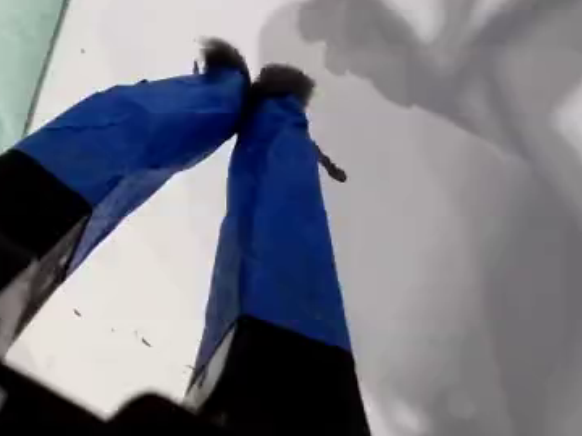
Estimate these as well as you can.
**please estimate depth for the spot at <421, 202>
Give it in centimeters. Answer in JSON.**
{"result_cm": 17.0}

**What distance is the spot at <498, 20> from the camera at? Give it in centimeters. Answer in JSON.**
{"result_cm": 14.4}

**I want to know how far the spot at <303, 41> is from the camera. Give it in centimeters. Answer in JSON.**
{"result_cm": 17.4}

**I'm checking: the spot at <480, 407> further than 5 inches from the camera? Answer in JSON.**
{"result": true}

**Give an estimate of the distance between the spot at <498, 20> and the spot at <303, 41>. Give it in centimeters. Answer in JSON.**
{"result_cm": 4.6}

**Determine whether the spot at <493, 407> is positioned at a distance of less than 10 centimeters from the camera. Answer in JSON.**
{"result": false}

